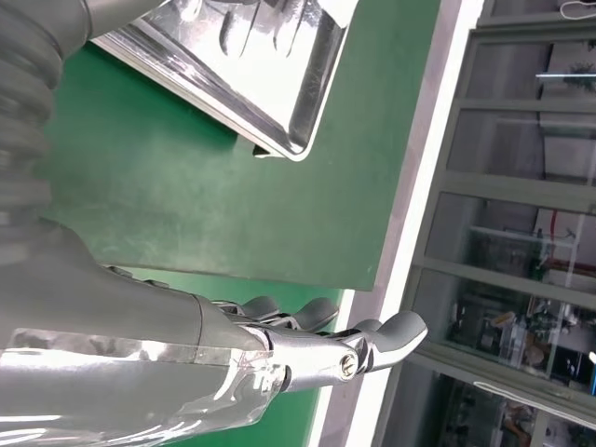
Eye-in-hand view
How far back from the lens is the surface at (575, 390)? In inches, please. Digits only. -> 80.0
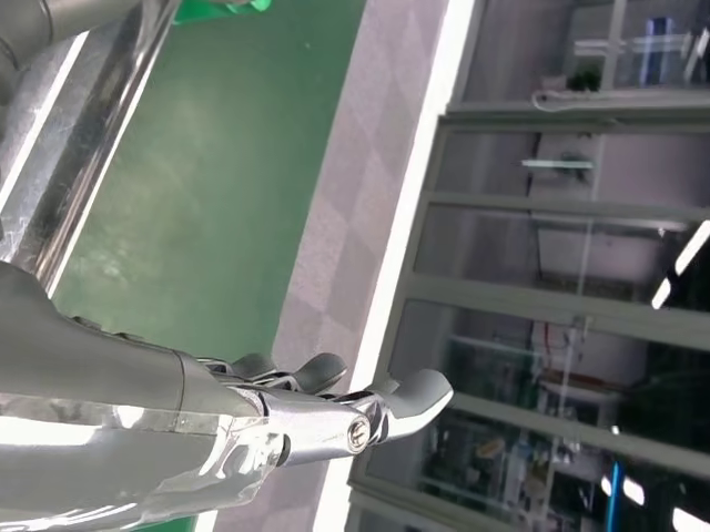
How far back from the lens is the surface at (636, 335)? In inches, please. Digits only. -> 89.1
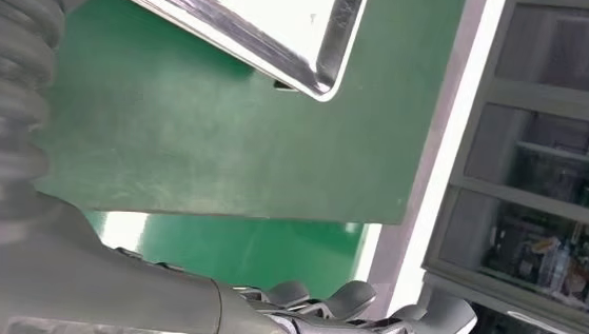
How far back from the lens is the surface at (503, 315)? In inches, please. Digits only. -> 93.0
